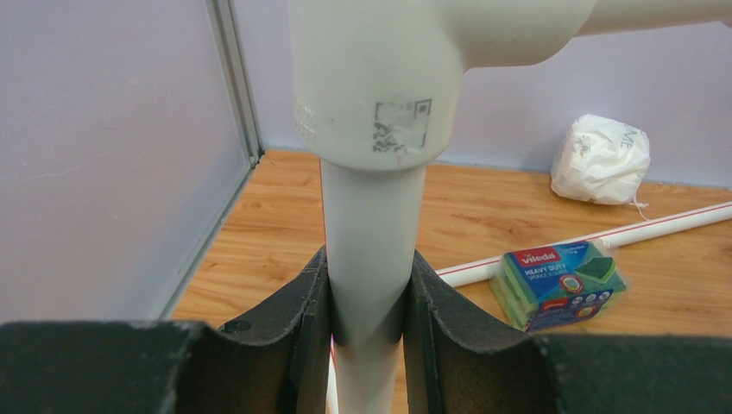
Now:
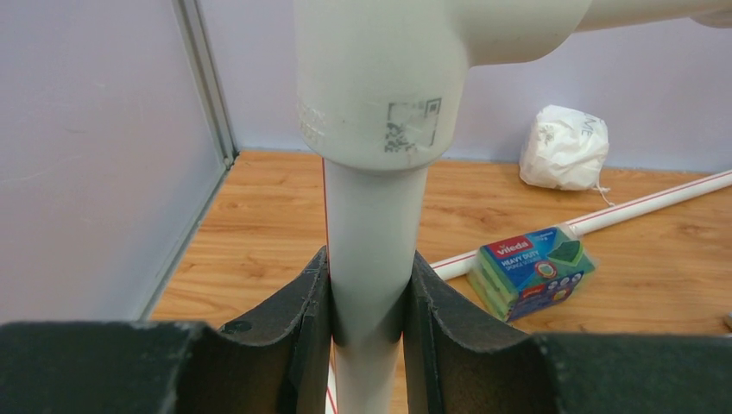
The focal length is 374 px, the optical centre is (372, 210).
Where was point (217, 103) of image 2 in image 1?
[246, 101]
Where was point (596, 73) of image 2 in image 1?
[638, 82]
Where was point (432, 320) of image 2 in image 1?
on the gripper
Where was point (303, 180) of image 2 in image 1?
hidden
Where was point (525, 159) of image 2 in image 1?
[557, 170]
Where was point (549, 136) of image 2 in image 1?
[585, 147]
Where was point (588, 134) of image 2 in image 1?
[627, 146]
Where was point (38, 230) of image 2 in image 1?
[67, 224]
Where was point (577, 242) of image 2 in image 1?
[610, 259]
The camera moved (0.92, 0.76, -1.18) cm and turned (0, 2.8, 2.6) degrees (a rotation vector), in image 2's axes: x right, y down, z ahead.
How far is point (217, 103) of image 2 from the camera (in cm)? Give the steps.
Same point in image 1: (246, 101)
Lens distortion: small
Corrected for the turn = (246, 101) rotated by (0, -2.8, -2.6) degrees = (220, 105)
Parallax in x = 220 - 217 = 3 px, too small to triangulate
Estimated depth ≈ 64.6 cm
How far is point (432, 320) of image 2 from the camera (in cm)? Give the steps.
Same point in image 1: it moves with the camera, so can't triangulate
Estimated depth ≈ 8.3 cm
